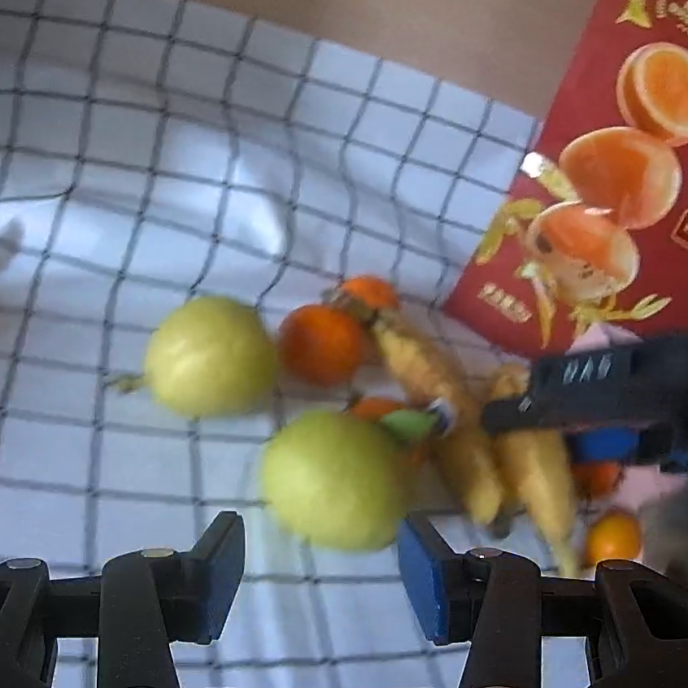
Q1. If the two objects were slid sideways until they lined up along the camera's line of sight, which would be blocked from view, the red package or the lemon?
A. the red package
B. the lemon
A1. A

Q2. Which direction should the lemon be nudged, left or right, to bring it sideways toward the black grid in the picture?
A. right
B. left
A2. B

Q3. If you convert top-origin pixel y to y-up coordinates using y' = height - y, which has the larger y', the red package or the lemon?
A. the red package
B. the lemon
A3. A

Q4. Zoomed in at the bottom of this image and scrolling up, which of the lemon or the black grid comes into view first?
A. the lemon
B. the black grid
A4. A

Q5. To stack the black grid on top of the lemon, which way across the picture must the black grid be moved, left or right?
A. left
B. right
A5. B

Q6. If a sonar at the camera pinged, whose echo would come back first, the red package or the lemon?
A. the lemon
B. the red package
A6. A

